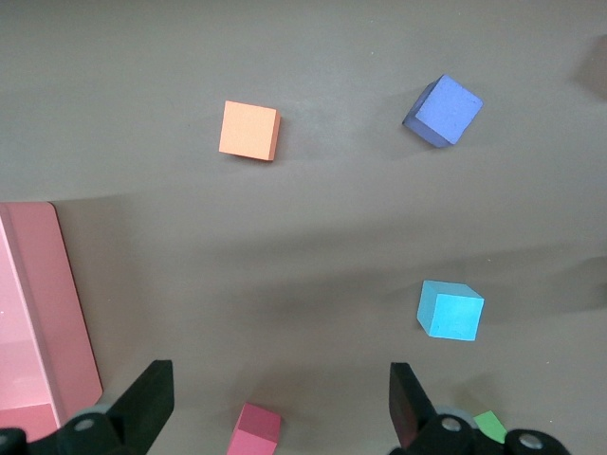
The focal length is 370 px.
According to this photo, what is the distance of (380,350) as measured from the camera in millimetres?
540

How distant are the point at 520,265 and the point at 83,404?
638 mm

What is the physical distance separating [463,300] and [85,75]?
571mm

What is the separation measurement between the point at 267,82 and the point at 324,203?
0.572 ft

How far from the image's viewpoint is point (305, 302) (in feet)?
1.73

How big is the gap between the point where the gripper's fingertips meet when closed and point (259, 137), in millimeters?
317

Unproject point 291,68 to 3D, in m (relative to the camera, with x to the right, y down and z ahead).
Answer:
(-0.019, -0.211, 0.475)

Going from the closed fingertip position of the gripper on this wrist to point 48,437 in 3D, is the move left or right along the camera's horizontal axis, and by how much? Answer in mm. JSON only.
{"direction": "left", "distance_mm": 64}

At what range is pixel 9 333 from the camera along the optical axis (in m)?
0.54

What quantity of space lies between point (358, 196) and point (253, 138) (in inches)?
6.40

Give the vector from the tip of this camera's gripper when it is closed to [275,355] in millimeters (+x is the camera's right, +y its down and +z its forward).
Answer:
(-35, 122, 379)

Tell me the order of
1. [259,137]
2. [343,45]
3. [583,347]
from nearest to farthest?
[259,137], [343,45], [583,347]

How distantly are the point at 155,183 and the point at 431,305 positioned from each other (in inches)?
15.97

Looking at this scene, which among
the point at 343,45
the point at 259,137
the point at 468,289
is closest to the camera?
the point at 259,137

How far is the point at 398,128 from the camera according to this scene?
48.6 centimetres

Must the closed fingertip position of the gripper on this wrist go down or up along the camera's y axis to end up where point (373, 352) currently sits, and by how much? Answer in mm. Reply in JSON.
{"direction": "down", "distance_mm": 115}

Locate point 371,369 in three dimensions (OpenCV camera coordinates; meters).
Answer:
(0.096, 0.205, 0.545)

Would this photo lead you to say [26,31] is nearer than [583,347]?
Yes

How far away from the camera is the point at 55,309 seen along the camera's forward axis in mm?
472

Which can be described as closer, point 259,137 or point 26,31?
point 259,137

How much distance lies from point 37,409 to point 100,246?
0.28 m

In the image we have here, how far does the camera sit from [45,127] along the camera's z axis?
490 mm

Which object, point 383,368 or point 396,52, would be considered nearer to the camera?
point 396,52

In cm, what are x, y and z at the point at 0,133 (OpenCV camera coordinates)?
(-41.2, -13.3, 49.1)

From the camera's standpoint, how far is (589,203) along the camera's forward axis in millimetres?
499

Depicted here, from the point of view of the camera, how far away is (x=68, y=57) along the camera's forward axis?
0.47 meters

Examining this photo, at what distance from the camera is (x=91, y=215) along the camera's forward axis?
51.0 cm
